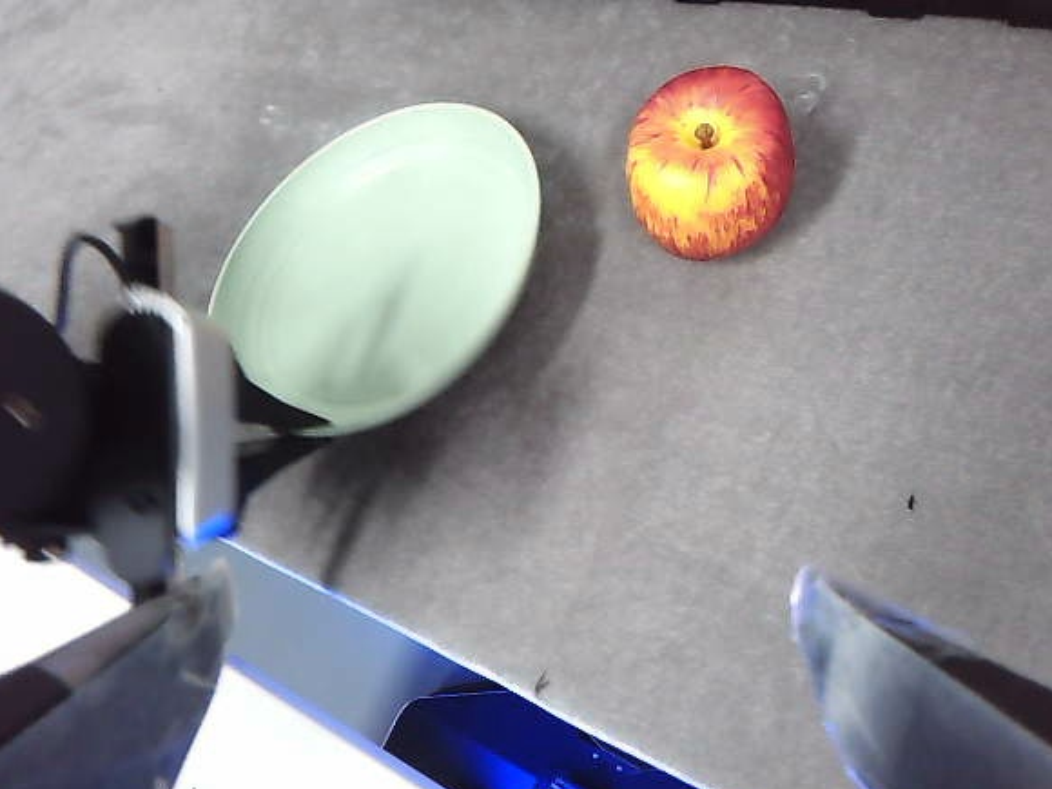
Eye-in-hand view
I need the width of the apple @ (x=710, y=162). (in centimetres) 6.6 centimetres.
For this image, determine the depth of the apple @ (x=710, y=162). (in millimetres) 320 millimetres.
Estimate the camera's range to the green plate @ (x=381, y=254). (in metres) 0.452 metres.
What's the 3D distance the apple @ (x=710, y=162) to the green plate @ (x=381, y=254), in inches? 7.9 inches.
